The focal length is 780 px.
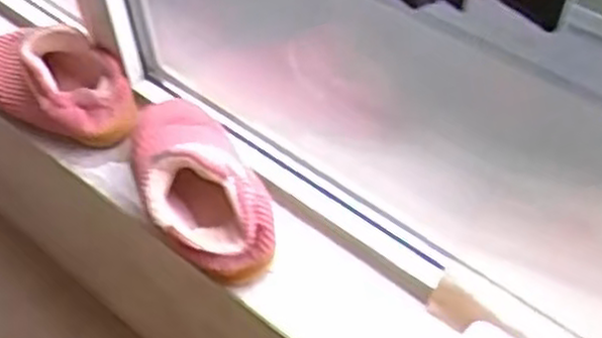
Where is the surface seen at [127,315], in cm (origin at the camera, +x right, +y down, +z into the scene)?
(-28.6, 24.1, 127.2)

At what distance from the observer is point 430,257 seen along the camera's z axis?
82.3 cm

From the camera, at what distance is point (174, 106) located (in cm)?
91.4

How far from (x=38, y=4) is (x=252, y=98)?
15.49 inches

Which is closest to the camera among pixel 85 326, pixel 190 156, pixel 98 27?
pixel 190 156

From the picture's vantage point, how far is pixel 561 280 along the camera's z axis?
0.81 metres

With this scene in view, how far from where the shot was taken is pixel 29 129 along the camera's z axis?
0.94m

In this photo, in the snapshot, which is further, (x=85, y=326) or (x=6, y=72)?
(x=85, y=326)

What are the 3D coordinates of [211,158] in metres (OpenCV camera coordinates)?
(-0.095, -0.011, 0.816)

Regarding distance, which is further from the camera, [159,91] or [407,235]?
[159,91]

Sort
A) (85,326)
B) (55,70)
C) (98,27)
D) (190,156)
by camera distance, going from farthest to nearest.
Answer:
(85,326) → (98,27) → (55,70) → (190,156)

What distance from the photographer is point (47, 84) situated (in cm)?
92.5

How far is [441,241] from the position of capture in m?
0.82

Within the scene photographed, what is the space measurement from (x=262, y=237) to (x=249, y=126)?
0.18 m

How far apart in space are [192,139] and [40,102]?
0.679ft

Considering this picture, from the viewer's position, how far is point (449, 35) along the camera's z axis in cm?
86.3

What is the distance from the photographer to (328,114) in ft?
3.09

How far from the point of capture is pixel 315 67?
3.073 ft

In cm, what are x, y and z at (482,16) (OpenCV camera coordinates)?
(19.3, -16.3, 83.5)

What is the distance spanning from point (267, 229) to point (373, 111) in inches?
8.23

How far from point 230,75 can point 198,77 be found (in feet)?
0.17

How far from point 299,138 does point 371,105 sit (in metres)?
0.10

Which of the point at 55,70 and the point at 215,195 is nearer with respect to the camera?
the point at 215,195
